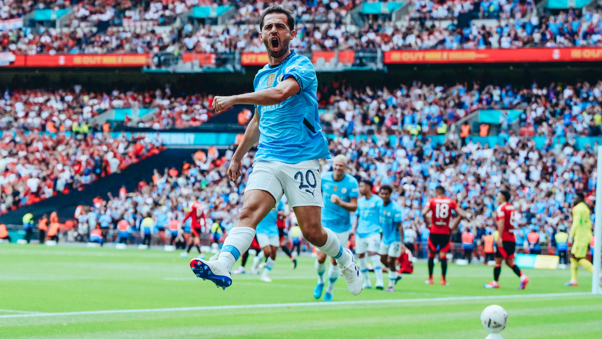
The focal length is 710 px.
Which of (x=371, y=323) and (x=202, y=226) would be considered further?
(x=202, y=226)

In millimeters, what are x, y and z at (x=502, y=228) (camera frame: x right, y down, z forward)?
(4420, 1283, 15484)

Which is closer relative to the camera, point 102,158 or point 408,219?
point 408,219

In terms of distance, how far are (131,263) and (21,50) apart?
28.9m

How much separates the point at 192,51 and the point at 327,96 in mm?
8413

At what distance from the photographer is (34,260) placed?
795 inches

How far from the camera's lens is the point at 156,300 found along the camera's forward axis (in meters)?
10.9

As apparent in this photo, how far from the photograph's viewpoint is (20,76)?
46.2 metres

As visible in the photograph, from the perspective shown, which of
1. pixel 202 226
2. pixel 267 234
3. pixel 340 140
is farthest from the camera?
pixel 340 140

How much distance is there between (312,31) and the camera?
40.1 m

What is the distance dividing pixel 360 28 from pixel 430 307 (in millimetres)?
30651

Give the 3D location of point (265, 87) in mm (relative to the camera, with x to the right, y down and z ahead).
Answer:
(-320, -733, 6289)

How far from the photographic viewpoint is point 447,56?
36250 millimetres

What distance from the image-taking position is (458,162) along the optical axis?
30.8 meters

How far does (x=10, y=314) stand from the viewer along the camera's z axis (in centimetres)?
853

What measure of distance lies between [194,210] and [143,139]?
16.3 meters

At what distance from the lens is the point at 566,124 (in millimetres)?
31859

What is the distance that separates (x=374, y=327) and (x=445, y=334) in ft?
2.74

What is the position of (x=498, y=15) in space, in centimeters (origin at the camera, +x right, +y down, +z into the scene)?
(1053, -818, 3759)

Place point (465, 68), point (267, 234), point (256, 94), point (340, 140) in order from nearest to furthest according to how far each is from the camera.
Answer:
point (256, 94), point (267, 234), point (340, 140), point (465, 68)

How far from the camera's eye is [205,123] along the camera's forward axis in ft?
129

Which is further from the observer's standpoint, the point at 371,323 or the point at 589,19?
the point at 589,19

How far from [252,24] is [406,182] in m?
16.8
